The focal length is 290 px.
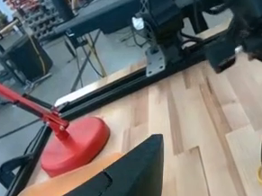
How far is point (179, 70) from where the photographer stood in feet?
2.250

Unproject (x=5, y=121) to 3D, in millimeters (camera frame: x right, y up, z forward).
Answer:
(-1466, -286, 3837)

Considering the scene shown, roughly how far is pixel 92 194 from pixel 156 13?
23.39 inches

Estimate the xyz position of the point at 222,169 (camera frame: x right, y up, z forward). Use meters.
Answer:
(0.125, -0.098, 0.381)

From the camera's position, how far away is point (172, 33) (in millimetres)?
670

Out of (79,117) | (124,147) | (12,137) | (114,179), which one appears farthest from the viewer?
(12,137)

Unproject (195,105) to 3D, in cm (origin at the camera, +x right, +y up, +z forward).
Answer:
(12.3, -1.4, 53.8)

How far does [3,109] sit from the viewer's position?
14.138 feet

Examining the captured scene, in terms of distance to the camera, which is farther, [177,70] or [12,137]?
[12,137]

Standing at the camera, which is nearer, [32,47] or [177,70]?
[177,70]

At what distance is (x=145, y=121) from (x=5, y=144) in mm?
2996

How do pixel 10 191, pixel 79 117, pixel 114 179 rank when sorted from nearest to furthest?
pixel 114 179 < pixel 10 191 < pixel 79 117

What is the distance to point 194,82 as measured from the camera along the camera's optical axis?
1.984 ft

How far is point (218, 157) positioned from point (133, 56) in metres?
3.189

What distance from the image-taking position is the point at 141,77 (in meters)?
0.717

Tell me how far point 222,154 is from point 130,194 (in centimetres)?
36.6

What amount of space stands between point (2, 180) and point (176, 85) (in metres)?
0.413

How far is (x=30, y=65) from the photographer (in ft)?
14.089

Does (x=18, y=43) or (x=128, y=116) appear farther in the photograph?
(x=18, y=43)

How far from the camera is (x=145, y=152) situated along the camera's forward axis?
0.292 ft

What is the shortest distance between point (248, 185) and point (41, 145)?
0.507 m

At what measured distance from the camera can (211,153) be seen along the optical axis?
1.366 feet

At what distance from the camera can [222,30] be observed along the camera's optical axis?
701 mm
